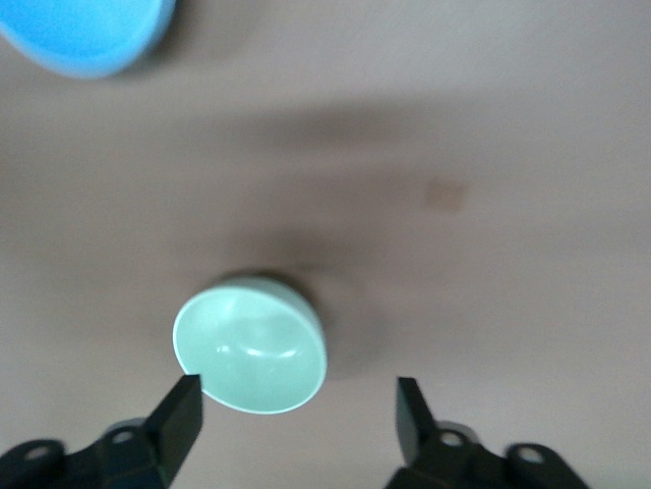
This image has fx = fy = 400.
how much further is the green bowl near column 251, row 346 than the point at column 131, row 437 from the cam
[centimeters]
24.7 cm
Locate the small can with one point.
I can't answer that: there isn't a small can in the photo.
